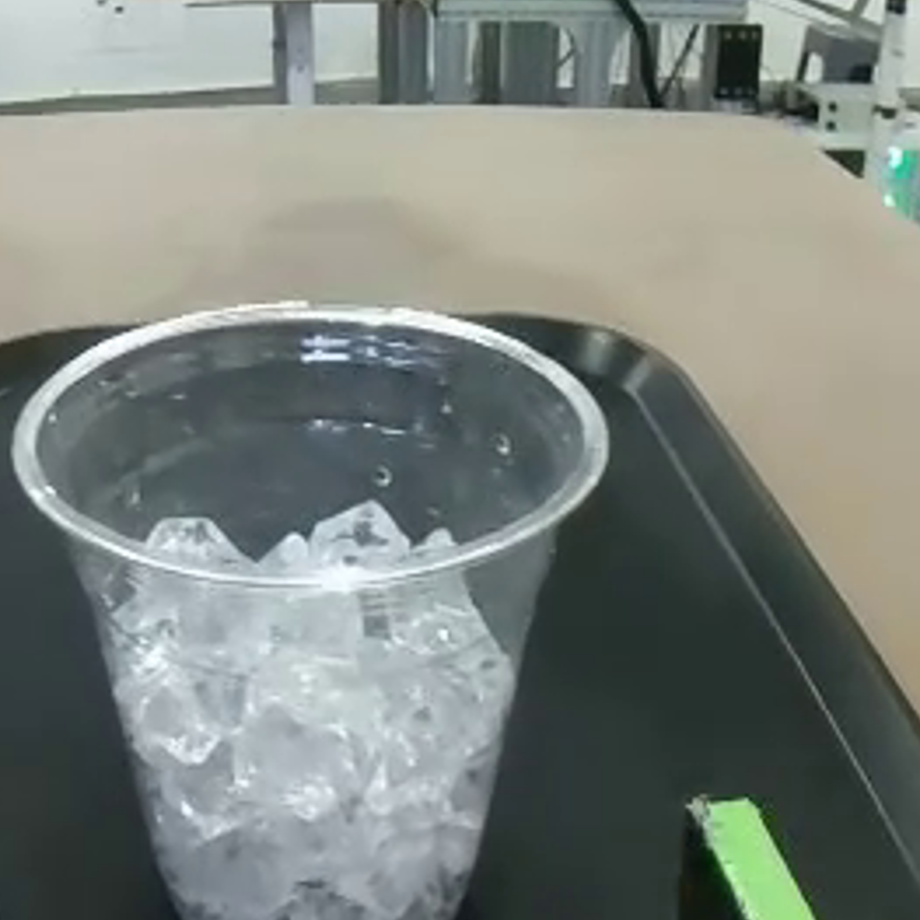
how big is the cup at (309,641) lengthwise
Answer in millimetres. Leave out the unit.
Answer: 114
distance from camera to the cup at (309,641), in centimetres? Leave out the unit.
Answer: 18.2
